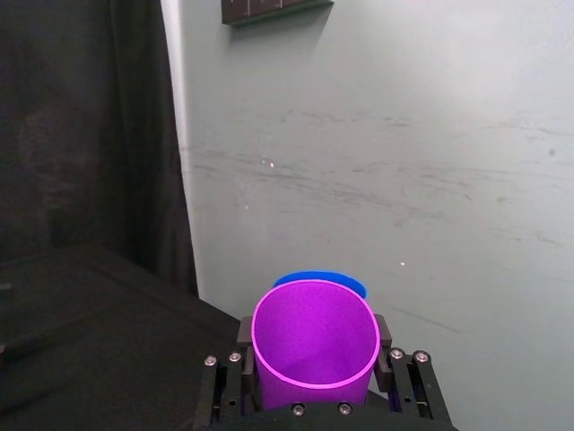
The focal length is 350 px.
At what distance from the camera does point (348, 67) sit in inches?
24.44

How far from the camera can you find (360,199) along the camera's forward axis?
659mm

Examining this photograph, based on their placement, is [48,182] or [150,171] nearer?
[48,182]

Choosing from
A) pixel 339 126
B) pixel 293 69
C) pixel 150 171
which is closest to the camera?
pixel 339 126

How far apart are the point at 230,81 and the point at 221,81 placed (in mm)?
32

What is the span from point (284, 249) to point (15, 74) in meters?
0.645

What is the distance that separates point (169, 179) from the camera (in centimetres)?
96.9

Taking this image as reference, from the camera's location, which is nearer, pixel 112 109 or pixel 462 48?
pixel 462 48

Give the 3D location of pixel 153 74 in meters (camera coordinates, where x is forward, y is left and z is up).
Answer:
(0.875, 0.330, 0.354)

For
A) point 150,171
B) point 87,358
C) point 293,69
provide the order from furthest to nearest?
point 150,171, point 293,69, point 87,358

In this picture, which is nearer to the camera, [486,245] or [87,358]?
[87,358]

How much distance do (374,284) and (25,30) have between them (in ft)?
2.715

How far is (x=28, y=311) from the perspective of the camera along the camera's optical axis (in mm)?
533

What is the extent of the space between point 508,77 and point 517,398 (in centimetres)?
48.0

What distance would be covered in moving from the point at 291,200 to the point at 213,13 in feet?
1.565

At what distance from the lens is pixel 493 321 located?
0.543m

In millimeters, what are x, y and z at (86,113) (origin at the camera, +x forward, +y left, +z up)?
(779, 444, 228)

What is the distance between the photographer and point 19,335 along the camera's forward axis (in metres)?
0.476

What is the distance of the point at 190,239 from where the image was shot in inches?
41.26

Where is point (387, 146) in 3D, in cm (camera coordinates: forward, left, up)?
(60.3, -17.2, 11.9)

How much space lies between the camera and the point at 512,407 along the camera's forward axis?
553 mm

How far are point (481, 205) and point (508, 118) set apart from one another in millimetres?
126

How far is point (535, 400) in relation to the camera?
1.736 feet
